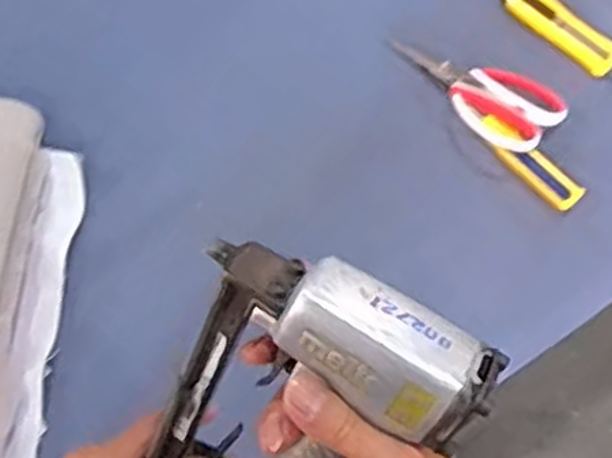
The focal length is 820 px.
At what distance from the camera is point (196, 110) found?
32.90 inches

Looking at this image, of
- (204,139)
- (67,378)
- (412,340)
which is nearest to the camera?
(412,340)

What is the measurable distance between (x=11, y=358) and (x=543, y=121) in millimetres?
529

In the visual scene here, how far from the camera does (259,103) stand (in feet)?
2.736

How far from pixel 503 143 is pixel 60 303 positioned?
0.438 meters

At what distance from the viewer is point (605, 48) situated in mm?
840

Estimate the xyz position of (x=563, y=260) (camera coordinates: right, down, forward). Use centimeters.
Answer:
(23.8, 3.0, 79.0)

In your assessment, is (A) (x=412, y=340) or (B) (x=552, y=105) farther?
(B) (x=552, y=105)

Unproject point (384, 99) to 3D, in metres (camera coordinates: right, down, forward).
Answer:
(0.075, -0.126, 0.825)

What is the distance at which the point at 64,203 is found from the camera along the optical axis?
755mm

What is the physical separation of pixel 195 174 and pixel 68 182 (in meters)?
0.124

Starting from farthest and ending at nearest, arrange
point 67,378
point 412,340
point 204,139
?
point 204,139 > point 67,378 > point 412,340

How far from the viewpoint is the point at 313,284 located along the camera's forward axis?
0.349 metres

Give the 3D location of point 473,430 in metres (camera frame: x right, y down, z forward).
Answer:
(0.307, 0.371, 1.532)

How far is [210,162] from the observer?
81.6cm

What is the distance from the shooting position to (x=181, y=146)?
32.40 inches

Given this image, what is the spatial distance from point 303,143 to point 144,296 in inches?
8.60

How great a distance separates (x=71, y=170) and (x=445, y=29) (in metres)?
0.390

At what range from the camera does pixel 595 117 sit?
2.695 ft

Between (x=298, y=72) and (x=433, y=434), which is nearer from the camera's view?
(x=433, y=434)

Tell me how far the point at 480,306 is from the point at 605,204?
0.495 feet

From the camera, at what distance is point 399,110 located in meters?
0.821

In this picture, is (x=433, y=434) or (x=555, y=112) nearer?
(x=433, y=434)
